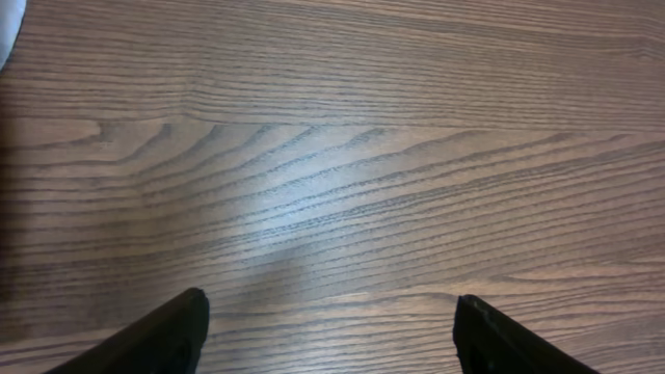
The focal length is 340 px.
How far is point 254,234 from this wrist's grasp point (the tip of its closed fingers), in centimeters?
13.6

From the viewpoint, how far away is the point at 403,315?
24.5 cm

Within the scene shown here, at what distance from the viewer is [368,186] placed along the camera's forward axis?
0.809 ft

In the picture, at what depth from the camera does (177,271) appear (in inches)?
8.15

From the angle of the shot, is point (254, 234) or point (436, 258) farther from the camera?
point (436, 258)

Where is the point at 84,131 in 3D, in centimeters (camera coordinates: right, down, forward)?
(-14.9, -3.4, 20.0)

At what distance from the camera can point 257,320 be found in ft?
0.712

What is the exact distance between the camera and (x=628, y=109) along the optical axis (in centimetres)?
32.9

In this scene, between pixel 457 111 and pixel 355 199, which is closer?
pixel 355 199

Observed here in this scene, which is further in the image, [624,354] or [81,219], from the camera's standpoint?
[624,354]

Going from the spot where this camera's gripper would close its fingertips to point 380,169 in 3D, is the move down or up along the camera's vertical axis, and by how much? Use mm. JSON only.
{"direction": "up", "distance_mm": 47}

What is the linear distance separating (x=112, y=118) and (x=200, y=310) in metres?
0.169

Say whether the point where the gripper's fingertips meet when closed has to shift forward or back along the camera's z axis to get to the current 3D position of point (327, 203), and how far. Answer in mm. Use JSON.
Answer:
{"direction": "forward", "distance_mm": 142}

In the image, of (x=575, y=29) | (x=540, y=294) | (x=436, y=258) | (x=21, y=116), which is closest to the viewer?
(x=21, y=116)

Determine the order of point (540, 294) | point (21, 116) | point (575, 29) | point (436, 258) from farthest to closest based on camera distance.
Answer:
point (575, 29) → point (540, 294) → point (436, 258) → point (21, 116)

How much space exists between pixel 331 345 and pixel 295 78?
7.35 inches

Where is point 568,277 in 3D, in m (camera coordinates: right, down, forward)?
(0.205, 0.078, 0.290)

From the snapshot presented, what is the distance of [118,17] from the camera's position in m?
0.211

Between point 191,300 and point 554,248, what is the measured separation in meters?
0.306

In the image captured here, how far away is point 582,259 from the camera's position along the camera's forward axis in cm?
29.7

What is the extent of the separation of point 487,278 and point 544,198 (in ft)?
0.297

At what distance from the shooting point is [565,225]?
0.966 feet

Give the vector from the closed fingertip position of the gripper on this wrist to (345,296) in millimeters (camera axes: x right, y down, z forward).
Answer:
(9, 42, 139)

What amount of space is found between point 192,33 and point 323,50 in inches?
3.52

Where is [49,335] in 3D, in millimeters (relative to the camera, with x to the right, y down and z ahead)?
(-158, 82, 186)

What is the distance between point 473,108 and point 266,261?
0.670 feet

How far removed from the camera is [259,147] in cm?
22.8
